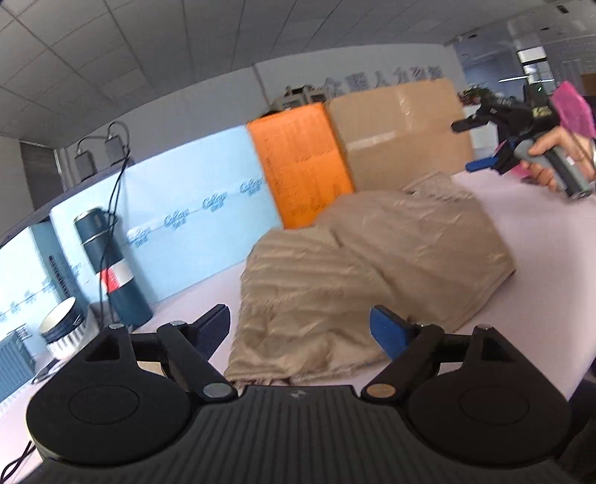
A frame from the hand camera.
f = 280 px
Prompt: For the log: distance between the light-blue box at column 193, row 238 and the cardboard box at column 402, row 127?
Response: 58.1 centimetres

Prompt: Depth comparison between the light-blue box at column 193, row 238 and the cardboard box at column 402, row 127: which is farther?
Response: the cardboard box

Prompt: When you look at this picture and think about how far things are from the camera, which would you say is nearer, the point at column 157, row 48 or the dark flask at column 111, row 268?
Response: the dark flask at column 111, row 268

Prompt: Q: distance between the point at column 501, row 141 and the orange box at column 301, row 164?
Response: 46.5 centimetres

